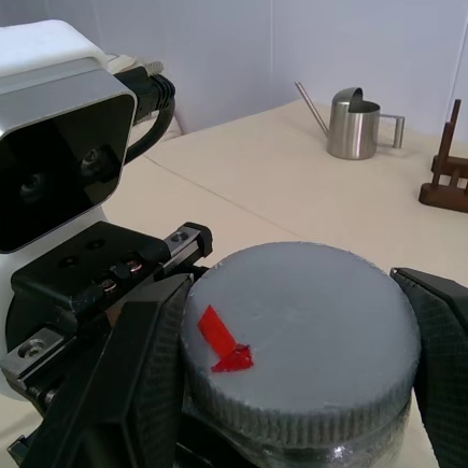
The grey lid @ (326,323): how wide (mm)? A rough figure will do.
46
